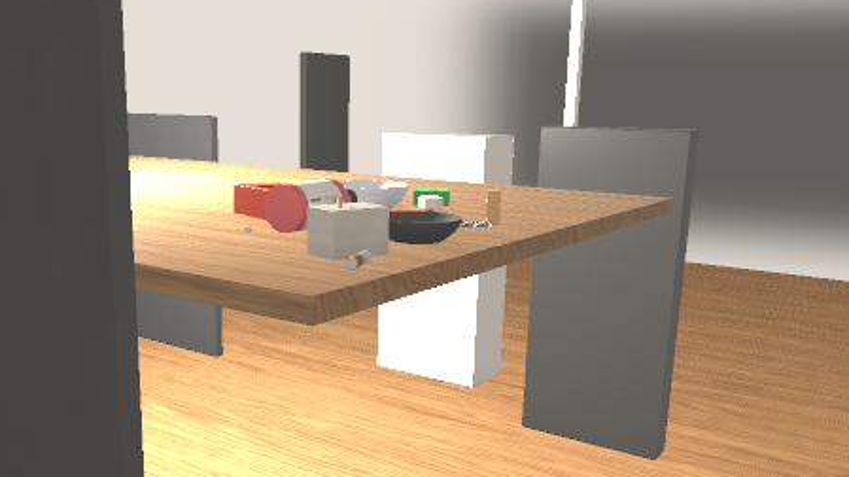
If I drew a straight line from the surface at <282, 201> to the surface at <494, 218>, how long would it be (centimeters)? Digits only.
33.3
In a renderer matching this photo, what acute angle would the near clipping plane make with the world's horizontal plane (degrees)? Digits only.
81
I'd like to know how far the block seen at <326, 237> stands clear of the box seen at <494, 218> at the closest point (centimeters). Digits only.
29.2
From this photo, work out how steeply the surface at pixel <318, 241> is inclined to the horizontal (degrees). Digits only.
90
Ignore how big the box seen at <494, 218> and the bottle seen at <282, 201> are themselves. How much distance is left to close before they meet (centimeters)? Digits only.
19.8
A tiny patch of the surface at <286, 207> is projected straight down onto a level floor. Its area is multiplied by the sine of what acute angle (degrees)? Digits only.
0
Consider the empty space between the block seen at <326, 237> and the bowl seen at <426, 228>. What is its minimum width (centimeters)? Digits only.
4.1
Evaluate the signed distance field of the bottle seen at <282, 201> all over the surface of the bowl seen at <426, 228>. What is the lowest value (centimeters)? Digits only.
8.1
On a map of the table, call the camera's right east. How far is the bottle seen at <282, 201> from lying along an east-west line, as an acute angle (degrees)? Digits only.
60
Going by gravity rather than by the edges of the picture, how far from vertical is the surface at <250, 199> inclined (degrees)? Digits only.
1
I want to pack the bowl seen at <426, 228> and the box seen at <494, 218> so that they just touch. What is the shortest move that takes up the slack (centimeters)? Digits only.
13.2
